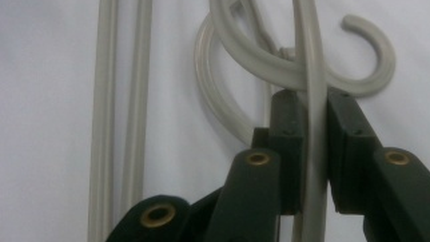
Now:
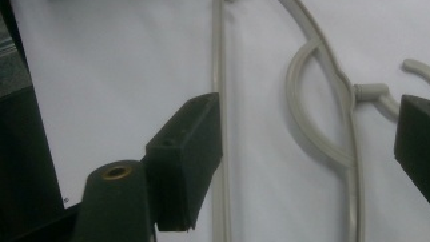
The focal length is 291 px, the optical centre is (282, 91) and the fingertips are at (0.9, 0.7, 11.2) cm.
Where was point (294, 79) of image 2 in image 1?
[208, 42]
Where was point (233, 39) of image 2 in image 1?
out of view
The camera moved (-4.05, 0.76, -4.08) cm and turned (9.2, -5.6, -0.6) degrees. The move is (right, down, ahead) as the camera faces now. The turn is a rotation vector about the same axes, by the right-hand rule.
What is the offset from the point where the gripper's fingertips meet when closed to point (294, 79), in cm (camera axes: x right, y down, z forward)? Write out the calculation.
Match in image 1: (208, 42)
Lens distortion: small
With the camera's turn undone = (208, 42) rotated by (-9.2, 5.6, 0.6) degrees = (239, 89)
Parallax in x = 239 - 294 = -55 px
Pixels from centre = 239 - 282 = -43 px
Depth = (focal length × move right - pixels from centre × move ahead) / parallax = (291 × (-4.05) - (-43) × (-4.08)) / (-55) = (-1178.55 - 175.44) / (-55) = -1353.99 / (-55) = 24.6 cm
Right of the camera = (x - centre x) × depth / focal length = (294 - 282) × 24.6 / 291 = 1.0 cm
Down from the camera = (y - centre y) × depth / focal length = (79 - 91) × 24.6 / 291 = -1.0 cm
From the fingertips = (right, down, depth) - fingertips = (1.0, -1.0, 24.6) - (0.9, 0.7, 11.2) = (0.1, -1.7, 13.4) cm
Between the fingers? no
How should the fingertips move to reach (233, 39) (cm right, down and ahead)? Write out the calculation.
Match in image 1: out of view, so can't triangulate
Depth by eye ≈ 27.3 cm
Right of the camera = (x - centre x) × depth / focal length = (233 - 282) × 27.3 / 291 = -4.6 cm
Down from the camera = (y - centre y) × depth / focal length = (39 - 91) × 27.3 / 291 = -4.9 cm
From the fingertips = (right, down, depth) - fingertips = (-4.6, -4.9, 27.3) - (0.9, 0.7, 11.2) = (-5.5, -5.6, 16.1) cm
Between the fingers? no
